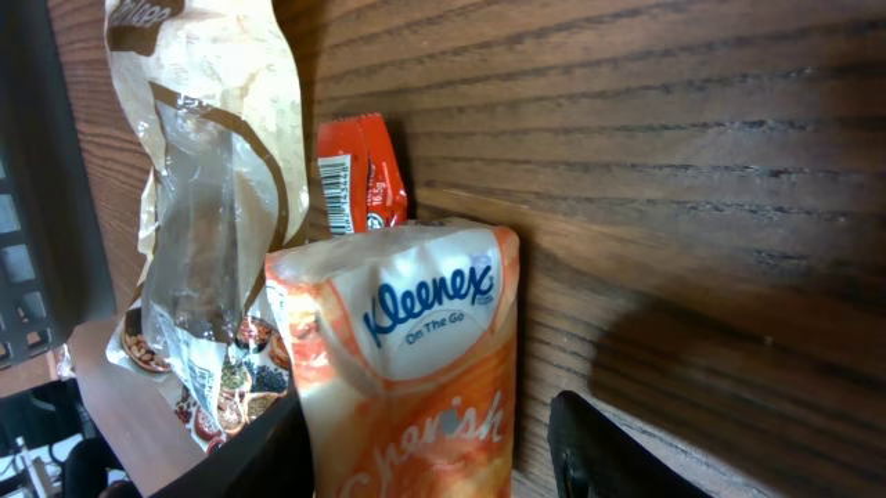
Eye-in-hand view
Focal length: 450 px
Shift the hand to face the red stick pack: how much over and up or down, in centimetres? No need to be exact.

Slide 2 centimeters to the left and 3 centimeters up.

Must the jaws be moved left so they line up with the barcode at x=334, y=165?

Yes

how far do the fingers have to go forward to get to the barcode at x=334, y=165
I need it in centimetres. No need to be exact.

Roughly 5 centimeters.

Give the along-axis distance from the fingertip plane to the red stick pack. I need it in centimetres. No need to be exact.

Estimated 4 centimeters.

